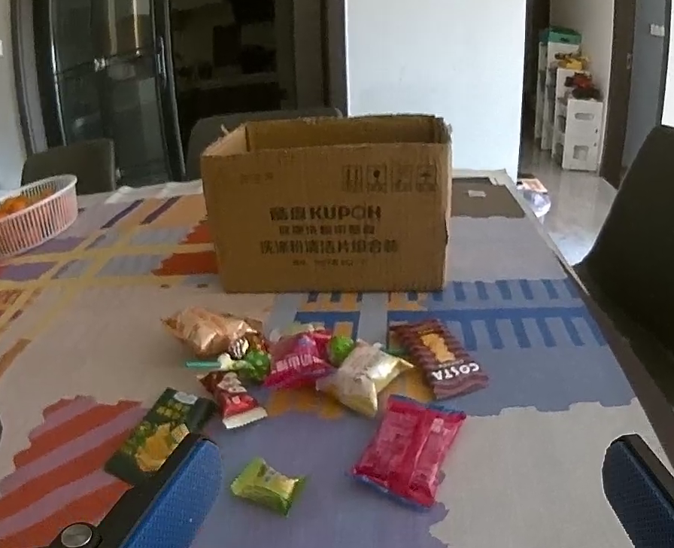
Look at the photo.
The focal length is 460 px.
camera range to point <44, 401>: 0.3 m
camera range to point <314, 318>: 0.4 m
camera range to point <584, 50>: 3.3 m
